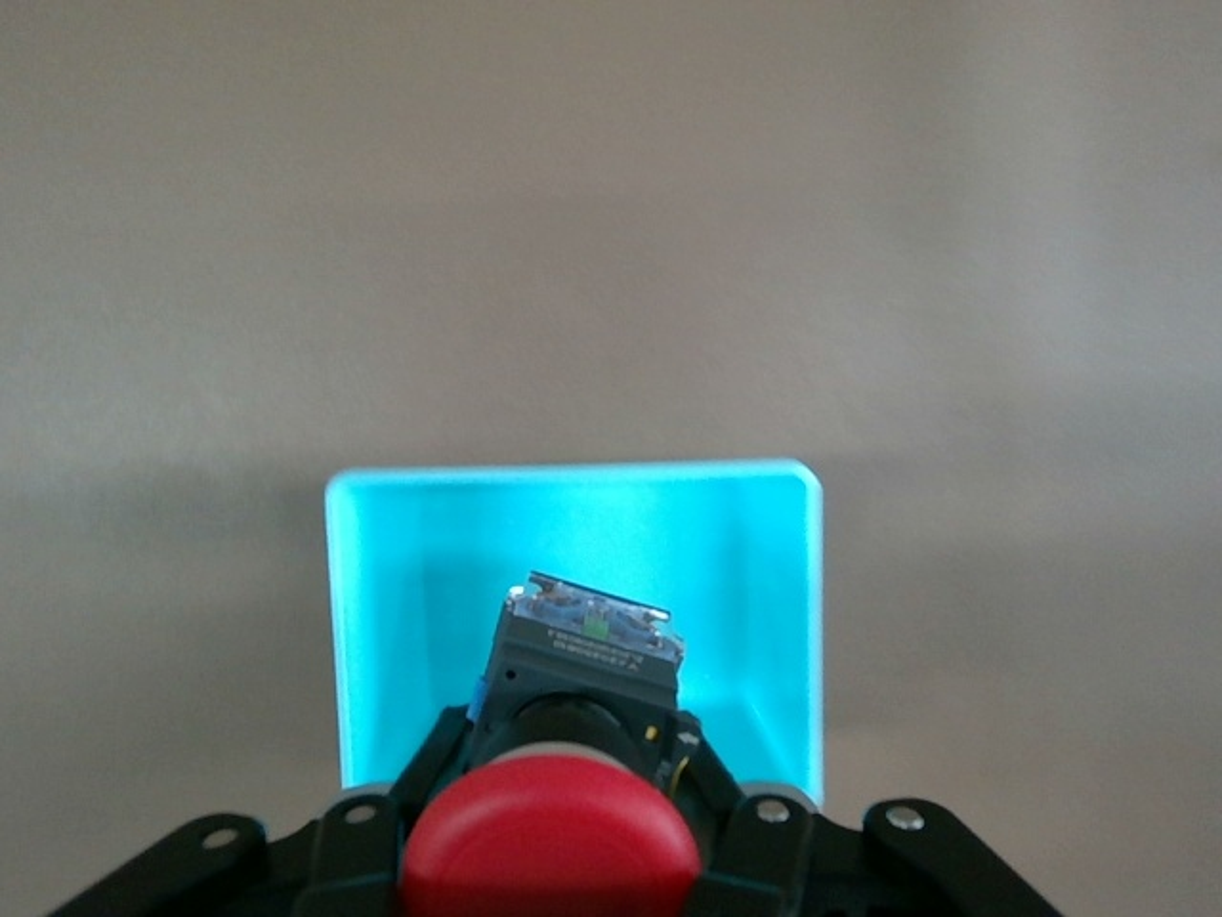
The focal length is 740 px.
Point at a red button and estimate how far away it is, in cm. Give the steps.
Location: (550, 851)
Edge pixels: (411, 832), (690, 832)
Apparent size = 690 − 411 = 279 px
True size ≈ 3.5 cm
Depth = focal length × true size / apparent size = 740 × 3.5 / 279 = 9.3 cm
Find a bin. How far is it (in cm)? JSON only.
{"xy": [573, 526], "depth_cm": 28.5}
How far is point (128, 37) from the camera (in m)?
0.27
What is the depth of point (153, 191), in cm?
27.4
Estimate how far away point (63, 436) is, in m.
0.28
